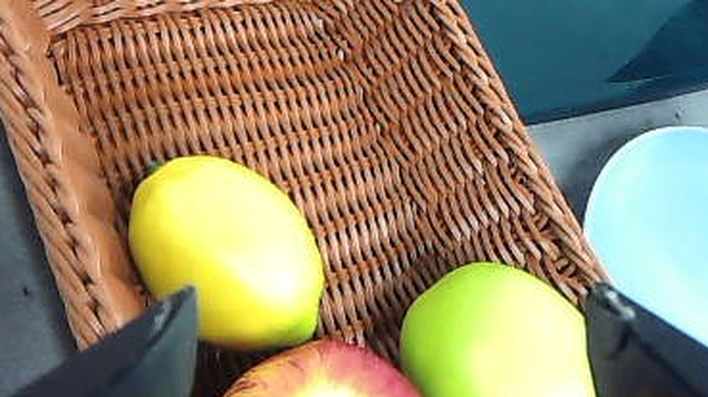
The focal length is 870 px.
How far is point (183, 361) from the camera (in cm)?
9.8
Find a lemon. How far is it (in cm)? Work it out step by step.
Pixel: (229, 246)
Endpoints: (144, 178), (315, 329)
Apparent span = √((315 − 144)² + (329 − 178)²) = 228 px
Real span ≈ 8.0 cm
Distance = focal length × real span ÷ apparent span = 870 × 8.0 ÷ 228 = 30.5 cm
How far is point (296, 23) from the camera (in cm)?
42.2
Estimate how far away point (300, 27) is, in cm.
42.1
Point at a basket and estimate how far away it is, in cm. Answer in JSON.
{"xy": [25, 45], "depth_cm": 29.8}
